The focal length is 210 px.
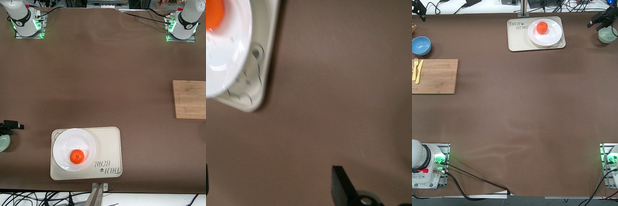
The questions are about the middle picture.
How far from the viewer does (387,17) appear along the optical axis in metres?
0.245

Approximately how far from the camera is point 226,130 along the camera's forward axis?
385 millimetres

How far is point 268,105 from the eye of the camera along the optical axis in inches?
13.12

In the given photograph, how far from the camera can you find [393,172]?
261 mm

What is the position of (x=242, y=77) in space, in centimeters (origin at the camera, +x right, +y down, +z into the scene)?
(-11.4, -4.3, 35.0)

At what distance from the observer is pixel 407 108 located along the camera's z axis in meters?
0.246

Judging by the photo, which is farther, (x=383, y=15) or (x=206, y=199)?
(x=206, y=199)

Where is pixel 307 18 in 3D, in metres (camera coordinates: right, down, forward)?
(-0.002, -0.117, 0.288)

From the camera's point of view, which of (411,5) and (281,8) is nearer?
(411,5)

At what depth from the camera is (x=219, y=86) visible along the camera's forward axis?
359 millimetres

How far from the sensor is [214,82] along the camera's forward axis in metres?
0.371

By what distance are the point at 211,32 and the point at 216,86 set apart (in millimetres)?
108

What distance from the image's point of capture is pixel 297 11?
295mm

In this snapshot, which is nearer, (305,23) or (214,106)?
(305,23)

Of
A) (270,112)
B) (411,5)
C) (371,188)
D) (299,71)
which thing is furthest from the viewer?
(270,112)

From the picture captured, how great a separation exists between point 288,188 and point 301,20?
0.833 feet

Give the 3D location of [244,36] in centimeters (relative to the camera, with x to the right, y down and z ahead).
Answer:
(-10.9, -11.3, 34.0)

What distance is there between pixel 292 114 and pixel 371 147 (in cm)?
11.6

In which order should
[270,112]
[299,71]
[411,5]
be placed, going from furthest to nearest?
[270,112], [299,71], [411,5]

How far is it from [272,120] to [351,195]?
23.1 centimetres

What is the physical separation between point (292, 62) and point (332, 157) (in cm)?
14.5

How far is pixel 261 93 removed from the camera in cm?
32.7

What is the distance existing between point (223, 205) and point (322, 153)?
10.01 inches
